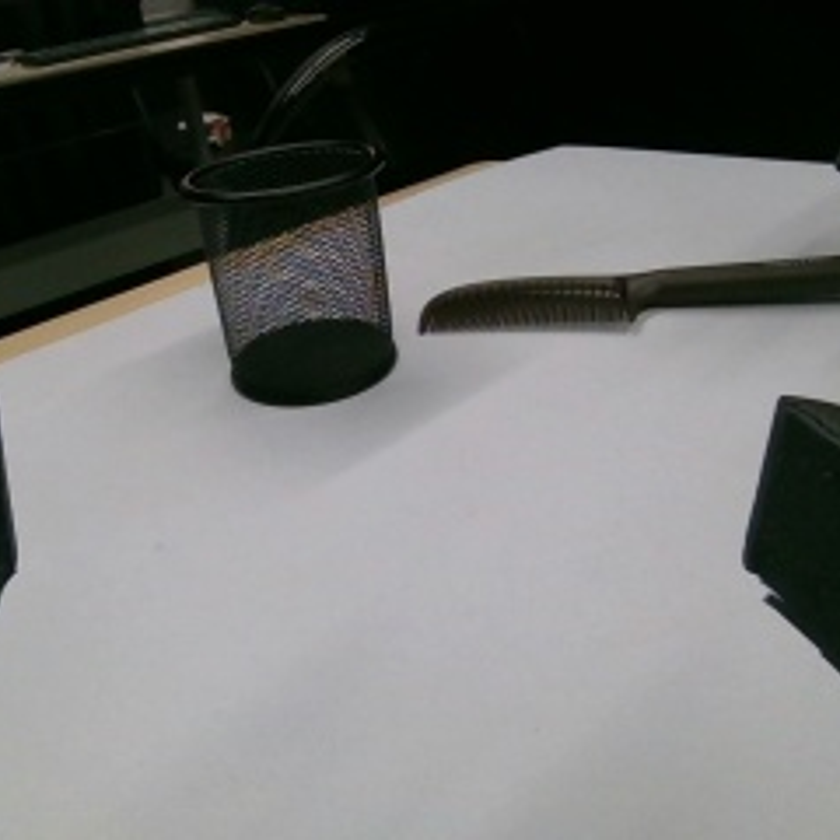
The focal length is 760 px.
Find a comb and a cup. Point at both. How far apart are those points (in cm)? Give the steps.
Comb: at (530, 302), depth ≈ 39.2 cm
Cup: at (281, 201), depth ≈ 30.4 cm
Gap across the image ≈ 12.6 cm
Depth gap = 39.2 - 30.4 = 8.8 cm
Total distance = √(gap across the image² + depth gap²) = √(12.6² + 8.8²) = 15.4 cm
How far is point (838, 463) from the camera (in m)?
0.077
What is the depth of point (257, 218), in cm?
31.2
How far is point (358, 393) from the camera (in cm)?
35.6
